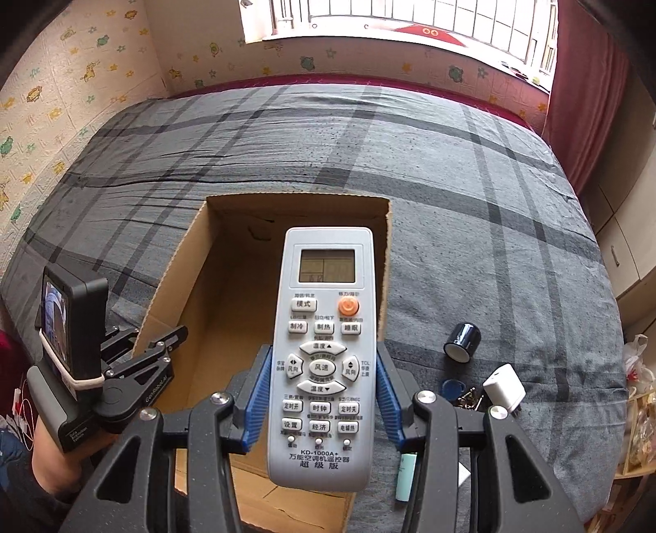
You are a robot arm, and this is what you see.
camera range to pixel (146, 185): 0.49 metres
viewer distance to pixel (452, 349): 0.25 metres
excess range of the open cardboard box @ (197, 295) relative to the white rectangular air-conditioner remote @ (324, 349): 0.17 metres
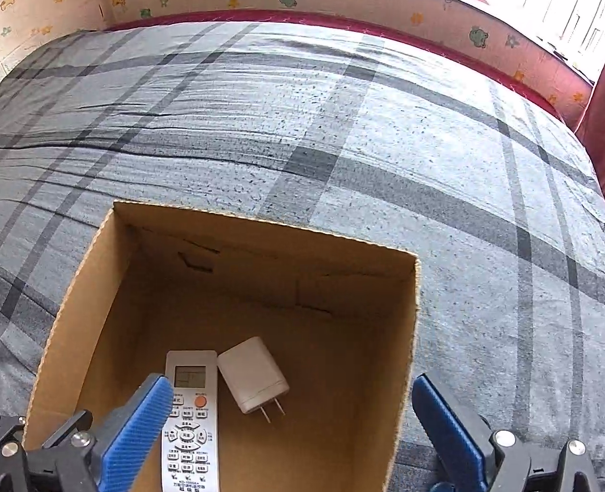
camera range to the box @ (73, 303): 0.15 metres
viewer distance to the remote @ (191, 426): 0.19 metres
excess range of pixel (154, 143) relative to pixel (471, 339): 0.13 metres
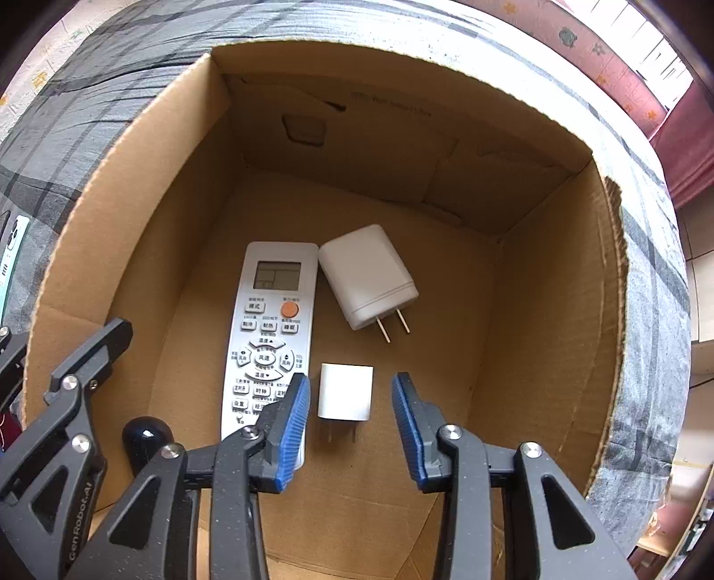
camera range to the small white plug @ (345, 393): 0.14 metres
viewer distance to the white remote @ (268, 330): 0.14 metres
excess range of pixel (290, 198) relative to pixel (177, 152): 0.08 metres
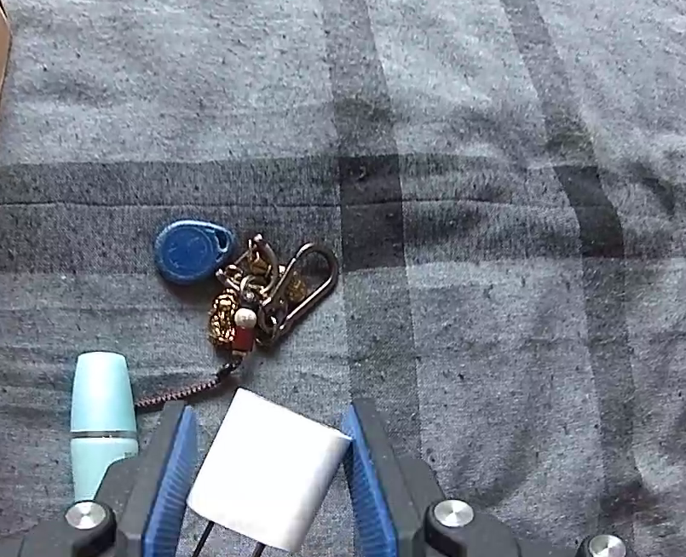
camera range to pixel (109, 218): 0.21 metres
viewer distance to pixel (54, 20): 0.23 metres
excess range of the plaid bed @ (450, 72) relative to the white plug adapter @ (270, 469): 0.15 metres
